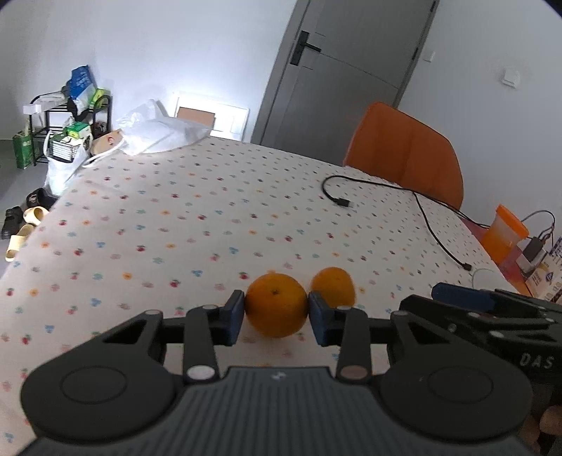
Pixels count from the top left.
What's the camera's distance to the point at x=102, y=319? Use centimetres. Answer in JSON.

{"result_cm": 13.8}

What's the distance from my viewpoint to the point at x=202, y=208? Use centimetres. Answer in JSON.

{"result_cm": 26.4}

The point at x=194, y=160 vs the point at x=86, y=109, which is nearer the lens? Answer in JSON.

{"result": "point at x=194, y=160"}

Is distance camera to the point at x=301, y=295 smaller than 27 cm? Answer in JSON.

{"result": true}

How far is the point at x=221, y=94 from where the picture was taken? Use centimetres. Answer in JSON.

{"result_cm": 141.8}

please estimate depth for the point at x=442, y=110
Use centimetres. Answer in JSON.

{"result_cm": 112.6}

